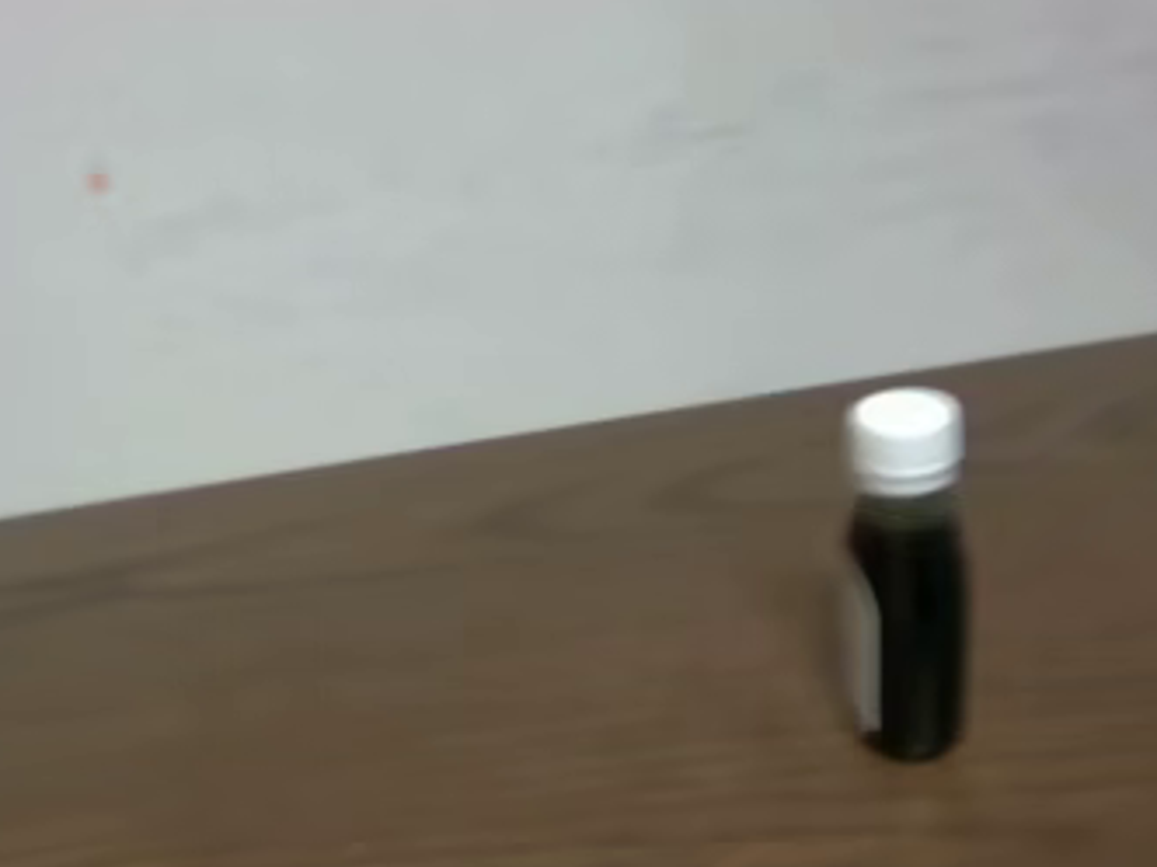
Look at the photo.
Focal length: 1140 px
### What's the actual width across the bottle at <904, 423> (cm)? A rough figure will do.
around 3 centimetres

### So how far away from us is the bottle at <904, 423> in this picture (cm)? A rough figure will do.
around 31 centimetres

